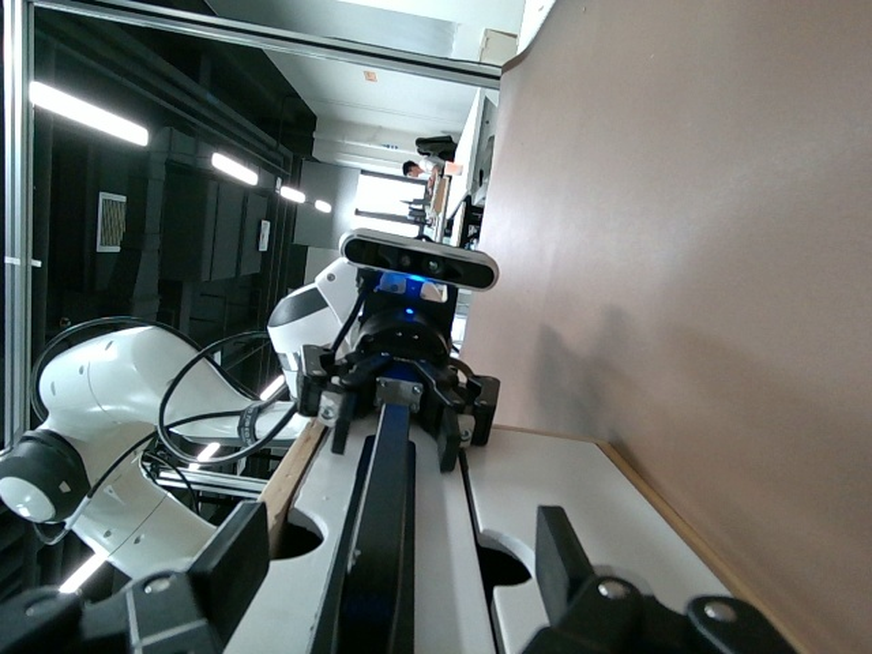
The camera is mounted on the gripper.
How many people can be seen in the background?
One person can be seen in the background.
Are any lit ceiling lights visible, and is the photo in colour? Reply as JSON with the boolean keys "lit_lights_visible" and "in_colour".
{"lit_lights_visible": true, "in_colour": true}
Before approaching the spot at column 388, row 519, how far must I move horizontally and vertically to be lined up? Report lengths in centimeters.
Left by 0.5 cm, up by 0.2 cm.
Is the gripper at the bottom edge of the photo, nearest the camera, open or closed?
The gripper nearest the camera is open.
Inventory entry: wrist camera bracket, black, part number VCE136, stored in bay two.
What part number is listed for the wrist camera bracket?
The part number listed for the wrist camera bracket is VCE136.
